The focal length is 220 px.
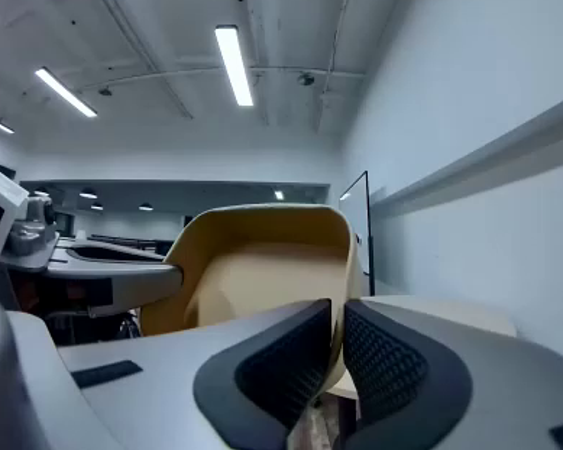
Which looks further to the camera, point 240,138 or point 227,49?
point 240,138

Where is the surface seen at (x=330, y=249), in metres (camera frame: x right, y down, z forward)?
(0.036, 0.019, 0.162)

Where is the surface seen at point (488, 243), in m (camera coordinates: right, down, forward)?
(0.943, 0.132, 0.733)

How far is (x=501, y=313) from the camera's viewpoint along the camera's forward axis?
2.086 feet

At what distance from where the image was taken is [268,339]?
0.282 ft

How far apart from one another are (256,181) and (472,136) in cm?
341.7

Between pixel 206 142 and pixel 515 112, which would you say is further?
pixel 206 142

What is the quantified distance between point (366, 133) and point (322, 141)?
5.796 feet

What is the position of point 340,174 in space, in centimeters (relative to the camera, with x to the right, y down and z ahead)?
(102.1, -88.4, 365.7)

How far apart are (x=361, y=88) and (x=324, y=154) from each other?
1575 millimetres

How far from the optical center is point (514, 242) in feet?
1.896

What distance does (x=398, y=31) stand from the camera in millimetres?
1154

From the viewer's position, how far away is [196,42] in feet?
7.155

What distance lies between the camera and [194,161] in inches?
152.66

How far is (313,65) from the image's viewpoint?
7.442 ft

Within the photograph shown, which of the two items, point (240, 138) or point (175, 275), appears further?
point (240, 138)

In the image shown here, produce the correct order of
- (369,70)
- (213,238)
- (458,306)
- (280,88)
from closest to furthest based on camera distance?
1. (213,238)
2. (458,306)
3. (369,70)
4. (280,88)

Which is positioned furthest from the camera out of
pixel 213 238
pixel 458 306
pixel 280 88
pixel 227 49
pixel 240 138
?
pixel 240 138

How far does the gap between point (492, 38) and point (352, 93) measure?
231.8 centimetres

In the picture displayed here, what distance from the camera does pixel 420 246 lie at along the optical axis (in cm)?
139.0

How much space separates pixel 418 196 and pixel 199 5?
2877 mm

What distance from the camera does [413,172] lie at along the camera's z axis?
3.944 feet

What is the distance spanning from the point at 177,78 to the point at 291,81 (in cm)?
176.2
